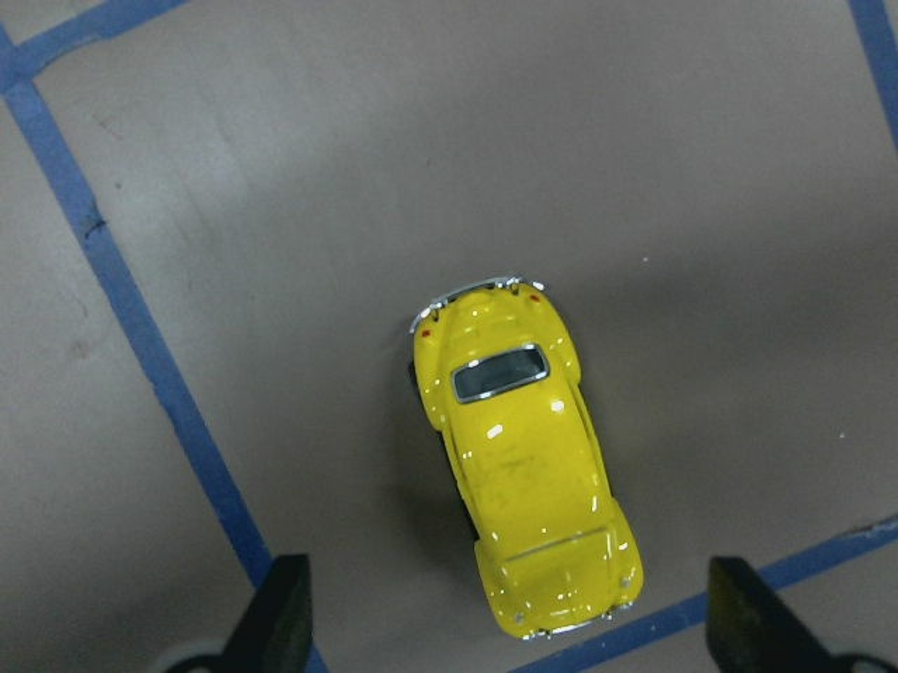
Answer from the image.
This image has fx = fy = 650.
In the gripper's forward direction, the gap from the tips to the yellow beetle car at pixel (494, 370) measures 0.019 meters.
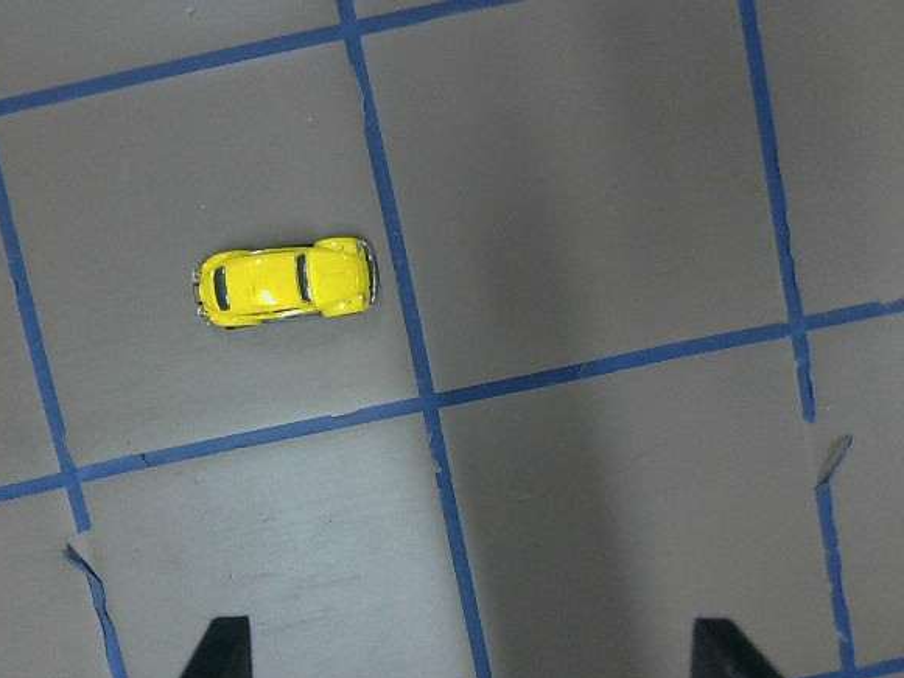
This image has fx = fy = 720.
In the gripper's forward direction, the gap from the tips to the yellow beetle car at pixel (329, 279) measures 0.283 meters.
